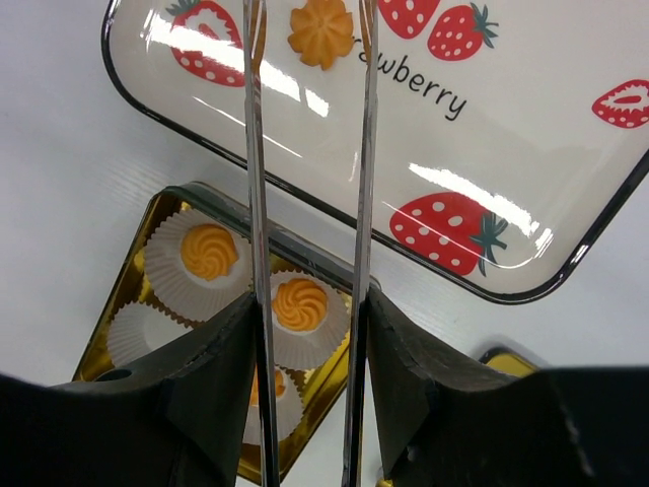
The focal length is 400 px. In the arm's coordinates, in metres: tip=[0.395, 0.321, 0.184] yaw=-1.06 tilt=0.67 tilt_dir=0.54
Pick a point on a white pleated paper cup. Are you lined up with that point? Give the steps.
White pleated paper cup: pixel (193, 296)
Going straight down, the gripper lands at: (326, 230)
Offset right in the image ≈ -0.099 m
Offset up in the image ≈ -0.046 m
Image right, in the arm's axes = (cos(yaw), sin(yaw)) = (cos(-1.06), sin(-1.06)) = (0.489, -0.872)
Image up, in the arm's axes = (-sin(yaw), cos(yaw)) = (0.872, 0.489)
Move = offset right · image right + offset up · image up = -0.099 · (0.489, -0.872) + (-0.046) · (0.872, 0.489) = (-0.089, 0.064) m
Goal = tip + move = (0.395, 0.321) + (-0.089, 0.064) = (0.306, 0.385) m
Distance to move = √((-0.089)² + 0.064²) = 0.110 m
Lined up (within 0.02 m)? 0.110 ≥ 0.02, so no
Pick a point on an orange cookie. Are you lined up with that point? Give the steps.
Orange cookie: pixel (320, 25)
Going straight down, the gripper lands at: (326, 230)
Offset right in the image ≈ -0.001 m
Offset up in the image ≈ 0.137 m
Image right, in the arm's axes = (cos(yaw), sin(yaw)) = (cos(-1.06), sin(-1.06)) = (0.489, -0.872)
Image up, in the arm's axes = (-sin(yaw), cos(yaw)) = (0.872, 0.489)
Move = offset right · image right + offset up · image up = -0.001 · (0.489, -0.872) + 0.137 · (0.872, 0.489) = (0.119, 0.068) m
Goal = tip + move = (0.395, 0.321) + (0.119, 0.068) = (0.514, 0.389) m
Distance to move = √(0.119² + 0.068²) = 0.137 m
Lined up (within 0.02 m)? 0.137 ≥ 0.02, so no
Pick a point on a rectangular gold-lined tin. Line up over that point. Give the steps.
Rectangular gold-lined tin: pixel (320, 386)
Going straight down, the gripper lands at: (326, 230)
Offset right in the image ≈ -0.006 m
Offset up in the image ≈ -0.118 m
Image right, in the arm's axes = (cos(yaw), sin(yaw)) = (cos(-1.06), sin(-1.06)) = (0.489, -0.872)
Image up, in the arm's axes = (-sin(yaw), cos(yaw)) = (0.872, 0.489)
Move = offset right · image right + offset up · image up = -0.006 · (0.489, -0.872) + (-0.118) · (0.872, 0.489) = (-0.106, -0.052) m
Goal = tip + move = (0.395, 0.321) + (-0.106, -0.052) = (0.289, 0.269) m
Distance to move = √((-0.106)² + (-0.052)²) = 0.118 m
Lined up to begin with (within 0.02 m)? 0.118 ≥ 0.02, so no
